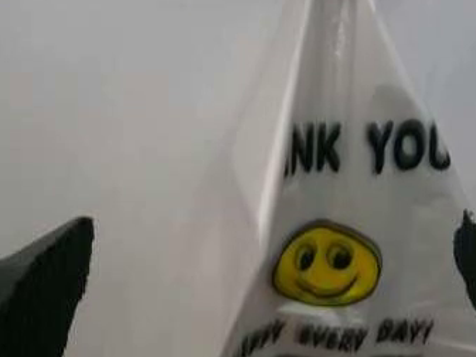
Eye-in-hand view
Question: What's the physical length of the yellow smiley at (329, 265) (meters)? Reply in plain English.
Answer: The true length of the yellow smiley at (329, 265), not its pixel size, is 0.092 m.

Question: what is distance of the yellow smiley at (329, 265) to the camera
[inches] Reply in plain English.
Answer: The z-distance from the camera to the yellow smiley at (329, 265) is 17.2 in.

